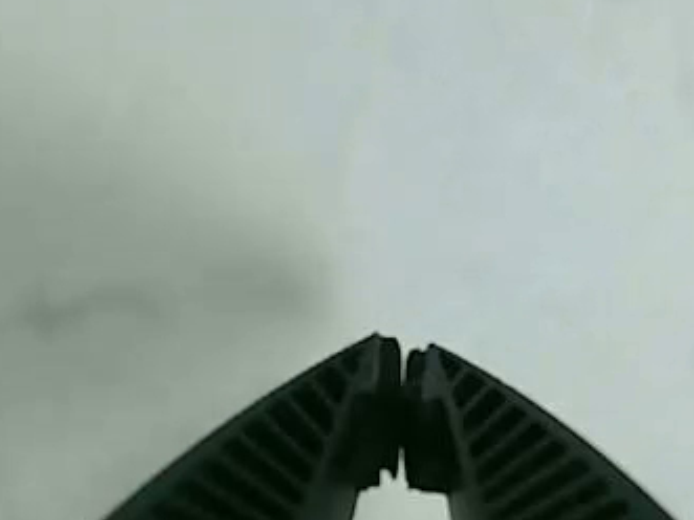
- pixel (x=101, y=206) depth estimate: 0.143 metres
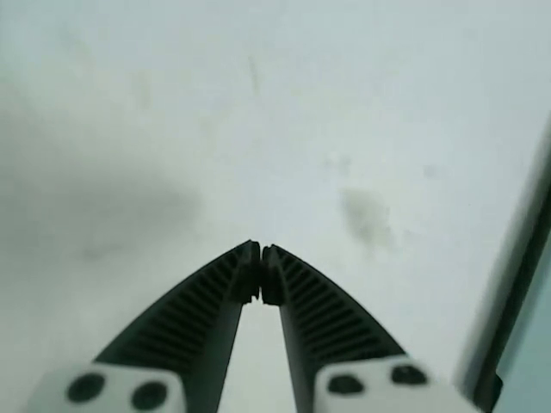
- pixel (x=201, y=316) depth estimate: 0.098 metres
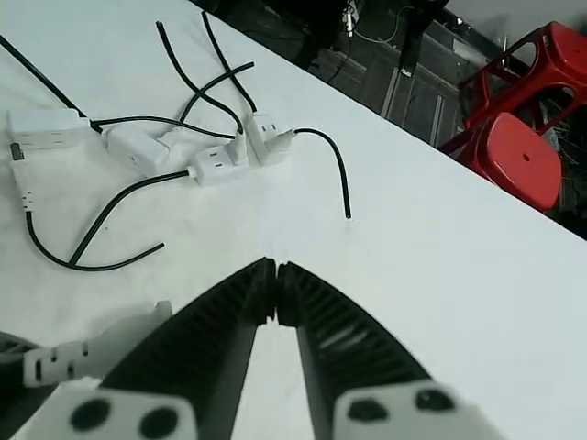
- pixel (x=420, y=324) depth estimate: 0.418 metres
